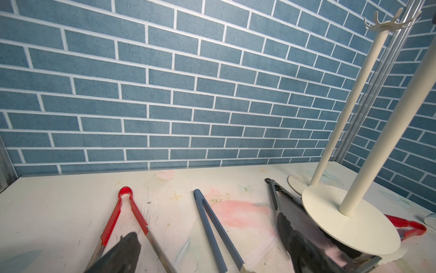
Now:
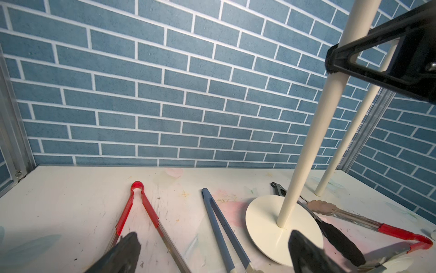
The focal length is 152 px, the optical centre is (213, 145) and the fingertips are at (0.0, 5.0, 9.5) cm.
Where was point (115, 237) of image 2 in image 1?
[100, 248]
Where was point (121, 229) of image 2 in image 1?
[108, 239]
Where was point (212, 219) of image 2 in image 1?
[204, 221]
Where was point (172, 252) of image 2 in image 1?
[161, 259]
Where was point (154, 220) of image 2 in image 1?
[143, 226]
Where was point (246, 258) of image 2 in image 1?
[239, 260]
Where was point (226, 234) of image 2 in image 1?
[219, 235]
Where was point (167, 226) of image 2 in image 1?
[157, 232]
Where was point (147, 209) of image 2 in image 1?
[136, 216]
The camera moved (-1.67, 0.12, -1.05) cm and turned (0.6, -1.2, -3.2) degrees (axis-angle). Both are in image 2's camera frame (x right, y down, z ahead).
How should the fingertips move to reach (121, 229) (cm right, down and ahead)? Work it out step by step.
In image 1: (108, 239)
Lens distortion: small
Without the rotation = (108, 239) rotated by (-0.6, 1.2, 3.2) degrees = (107, 234)
Disparity in x = 107 - 121 = -14 px
Pixels from centre = 107 - 213 = -106 px
Depth = (focal length * move right - pixels from centre * move ahead) / disparity = (152 * (-1.67) - (-106) * (-1.05)) / (-14) = (-253.84 - 111.3) / (-14) = -365.14 / (-14) = 26.1 cm
Right of the camera ~ -15.7 cm
Down from the camera ~ 13.3 cm
From the fingertips = (right, down, depth) - fingertips = (-15.7, 13.3, 26.1) - (0.0, 5.0, 9.5) = (-15.7, 8.3, 16.6) cm
Between the fingers? no
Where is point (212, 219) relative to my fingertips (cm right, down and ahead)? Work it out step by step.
In image 1: (204, 221)
Lens distortion: small
Without the rotation = (204, 221) rotated by (-0.6, 1.2, 3.2) degrees = (203, 222)
Disparity in x = 203 - 212 = -9 px, too small to triangulate
Estimated depth ~ 31.3 cm
Right of the camera ~ -0.1 cm
Down from the camera ~ 14.1 cm
From the fingertips = (right, down, depth) - fingertips = (-0.1, 14.1, 31.3) - (0.0, 5.0, 9.5) = (-0.1, 9.1, 21.8) cm
Between the fingers? no
